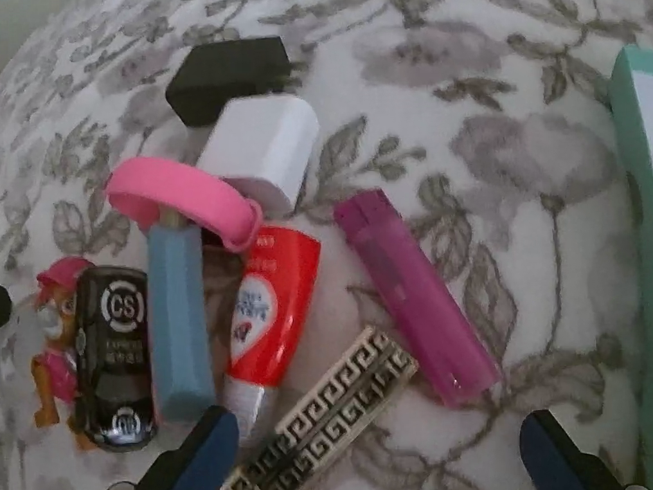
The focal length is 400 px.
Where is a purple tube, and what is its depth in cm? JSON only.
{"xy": [414, 299], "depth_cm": 12.5}
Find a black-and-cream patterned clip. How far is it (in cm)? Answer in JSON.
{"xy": [318, 427], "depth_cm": 11.3}
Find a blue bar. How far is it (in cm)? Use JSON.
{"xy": [177, 312], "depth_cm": 11.0}
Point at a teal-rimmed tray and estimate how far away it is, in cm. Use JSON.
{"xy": [652, 299], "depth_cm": 10.7}
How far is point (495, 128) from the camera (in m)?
0.148
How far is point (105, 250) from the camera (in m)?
0.167
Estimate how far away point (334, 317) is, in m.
0.138
